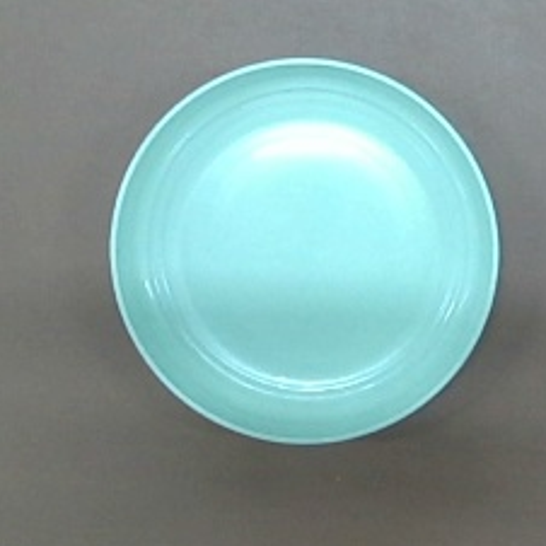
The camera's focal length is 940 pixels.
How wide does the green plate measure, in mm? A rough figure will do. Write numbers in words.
One hundred ninety-seven millimetres.

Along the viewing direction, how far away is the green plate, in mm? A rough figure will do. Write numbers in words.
Four hundred ninety-eight millimetres.

